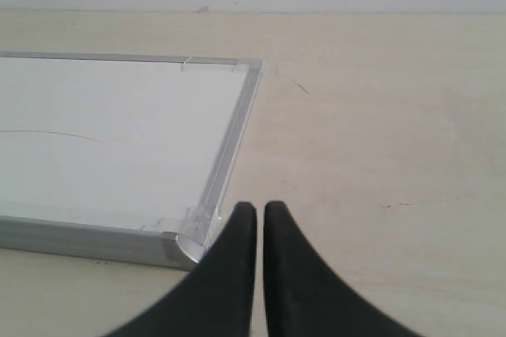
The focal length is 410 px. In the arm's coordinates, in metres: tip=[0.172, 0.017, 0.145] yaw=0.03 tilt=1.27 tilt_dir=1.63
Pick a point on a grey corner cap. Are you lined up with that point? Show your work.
Grey corner cap: pixel (187, 241)
Going straight down, the gripper lands: below the image
Gap right in the image ≈ -0.065 m
Gap up in the image ≈ 0.105 m
Image right, in the arm's axes = (cos(yaw), sin(yaw)) = (cos(0.03), sin(0.03)) = (1.000, 0.030)
Image up, in the arm's axes = (-sin(yaw), cos(yaw)) = (-0.030, 1.000)
Move = gap right * image right + gap up * image up = -0.065 * (1.000, 0.030) + 0.105 * (-0.030, 1.000) = (-0.068, 0.103) m
New position = tip + move = (0.172, 0.017) + (-0.068, 0.103) = (0.104, 0.120) m
Length of the move = sqrt((-0.068)^2 + 0.103^2) = 0.123 m
Lined up (within 0.02 m)? 0.123 >= 0.02, so no
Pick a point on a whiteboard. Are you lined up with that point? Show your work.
Whiteboard: pixel (108, 138)
Going straight down, the gripper lands: below the image
Gap right in the image ≈ -0.173 m
Gap up in the image ≈ 0.249 m
Image right, in the arm's axes = (cos(yaw), sin(yaw)) = (cos(0.03), sin(0.03)) = (1.000, 0.030)
Image up, in the arm's axes = (-sin(yaw), cos(yaw)) = (-0.030, 1.000)
Move = gap right * image right + gap up * image up = -0.173 * (1.000, 0.030) + 0.249 * (-0.030, 1.000) = (-0.180, 0.244) m
New position = tip + move = (0.172, 0.017) + (-0.180, 0.244) = (-0.008, 0.261) m
Length of the move = sqrt((-0.180)^2 + 0.244^2) = 0.303 m
Lined up (within 0.02 m)? 0.303 >= 0.02, so no
